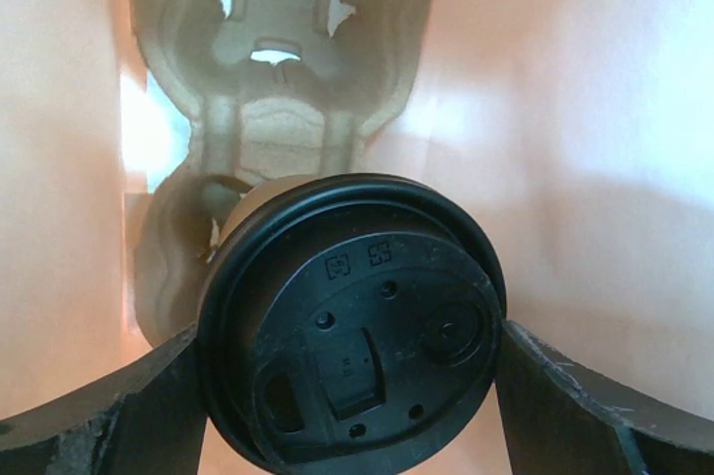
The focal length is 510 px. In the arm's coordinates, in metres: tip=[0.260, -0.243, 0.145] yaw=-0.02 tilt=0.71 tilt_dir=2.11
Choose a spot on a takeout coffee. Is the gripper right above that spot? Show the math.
Takeout coffee: pixel (352, 330)
Spot straight below the gripper: (358, 331)
Error right in the image ≈ 0.014 m
Error up in the image ≈ 0.015 m
Image right, in the arm's axes = (cos(yaw), sin(yaw)) = (cos(-0.02), sin(-0.02)) = (1.000, -0.020)
Image up, in the arm's axes = (-sin(yaw), cos(yaw)) = (0.020, 1.000)
Move = error right × image right + error up × image up = 0.014 × (1.000, -0.020) + 0.015 × (0.020, 1.000) = (0.014, 0.015) m
New position = tip + move = (0.260, -0.243) + (0.014, 0.015) = (0.274, -0.228) m
Distance to move = √(0.014² + 0.015²) = 0.021 m
Lined up (within 0.02 m)? 0.021 ≥ 0.02, so no
